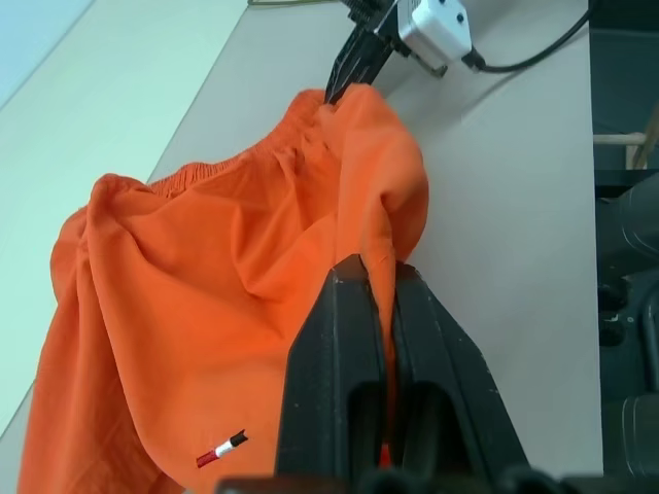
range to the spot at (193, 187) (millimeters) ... 274
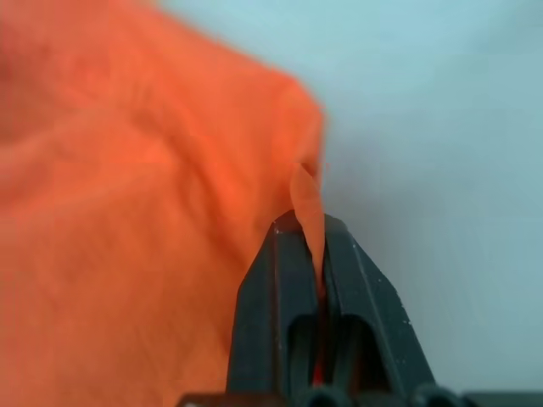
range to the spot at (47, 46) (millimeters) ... 162
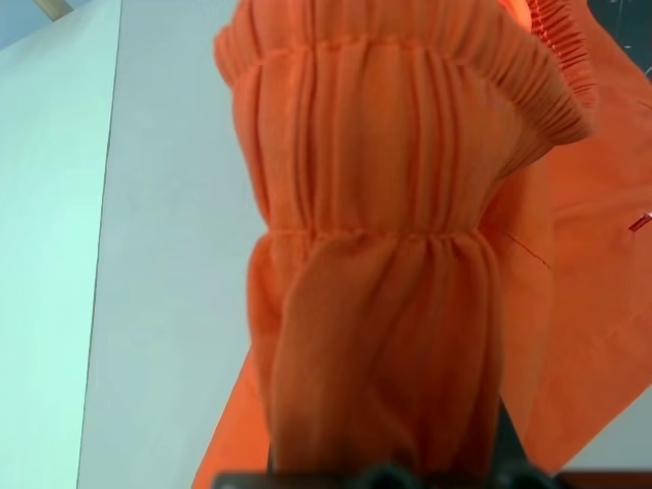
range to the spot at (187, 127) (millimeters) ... 387
